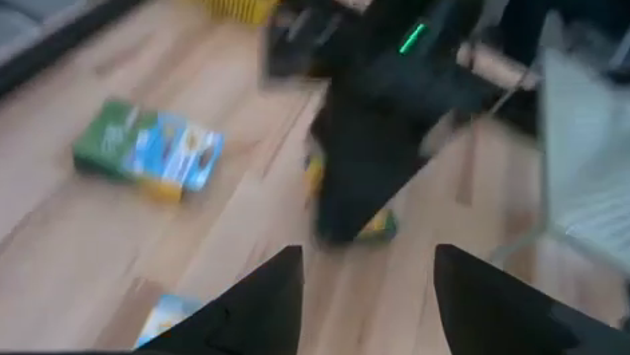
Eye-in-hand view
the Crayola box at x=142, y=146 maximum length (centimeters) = 11.5
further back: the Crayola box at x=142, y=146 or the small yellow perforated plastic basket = small yellow perforated plastic basket
